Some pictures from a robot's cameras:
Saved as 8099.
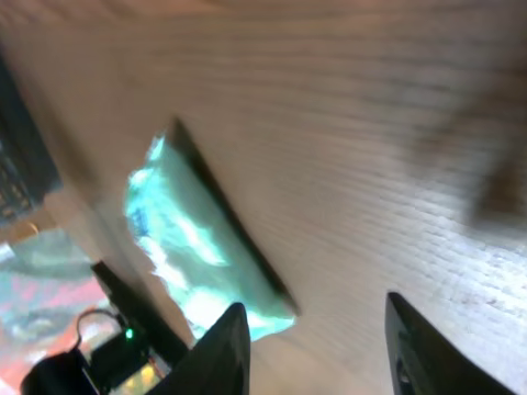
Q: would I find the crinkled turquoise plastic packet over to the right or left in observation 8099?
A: left
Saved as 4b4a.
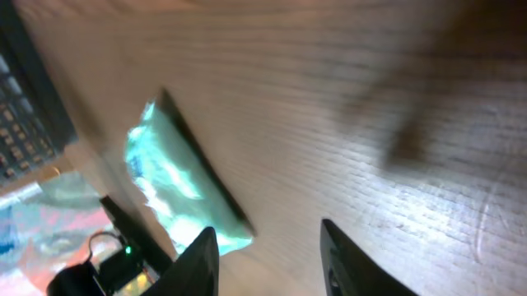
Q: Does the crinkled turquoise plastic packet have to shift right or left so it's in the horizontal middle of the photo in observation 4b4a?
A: right
